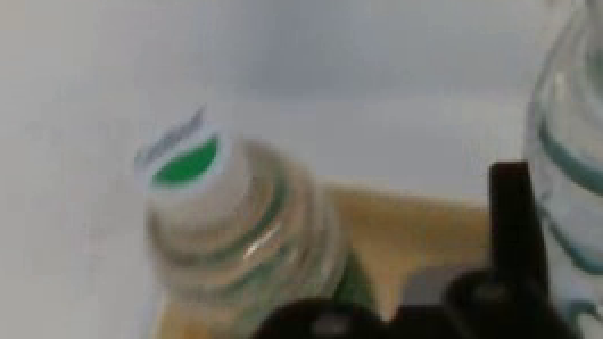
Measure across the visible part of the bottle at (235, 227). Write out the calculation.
Real span ≈ 5.6 cm
Edges: (153, 263), (322, 190)
Apparent span = √((322 - 153)² + (263 - 190)²) = 184 px
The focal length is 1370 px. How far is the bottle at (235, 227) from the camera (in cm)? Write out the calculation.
Depth = focal length · real span / apparent span = 1370 · 5.6 / 184 = 41.7 cm
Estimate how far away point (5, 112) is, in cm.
61.9
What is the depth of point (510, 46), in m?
0.602
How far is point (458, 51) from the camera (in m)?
0.604
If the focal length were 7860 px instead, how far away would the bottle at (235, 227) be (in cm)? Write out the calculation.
Depth = focal length · real span / apparent span = 7860 · 5.6 / 184 = 239.2 cm
